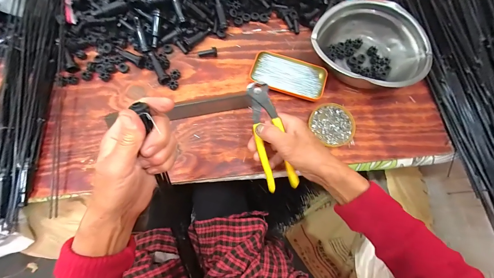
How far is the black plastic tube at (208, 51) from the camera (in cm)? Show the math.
Opposite edges: (197, 52), (217, 52)
Physical size ≈ 4.0 cm
Size in pixels = 217 − 197 = 20 px
Focal length ≈ 230 px
Depth = focal length × physical size ÷ size in pixels = 230 × 4.0 ÷ 20 = 46.0 cm
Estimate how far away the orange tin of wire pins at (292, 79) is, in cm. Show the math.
Opposite edges: (253, 65), (324, 86)
Physical size ≈ 14.8 cm
Size in pixels = √((324 − 253)² + (86 − 65)²) = 74 px
Depth = focal length × physical size ÷ size in pixels = 230 × 14.8 ÷ 74 = 46.0 cm
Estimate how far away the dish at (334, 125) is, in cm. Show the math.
Opposite edges: (308, 125), (355, 125)
Physical size ≈ 8.8 cm
Size in pixels = 355 − 308 = 47 px
Depth = focal length × physical size ÷ size in pixels = 230 × 8.8 ÷ 47 = 43.1 cm
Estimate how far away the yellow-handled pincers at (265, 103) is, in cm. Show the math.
Opposite edges: (261, 82), (292, 187)
Physical size ≈ 16.6 cm
Size in pixels = √((292 − 261)² + (187 − 82)²) = 109 px
Depth = focal length × physical size ÷ size in pixels = 230 × 16.6 ÷ 109 = 35.0 cm
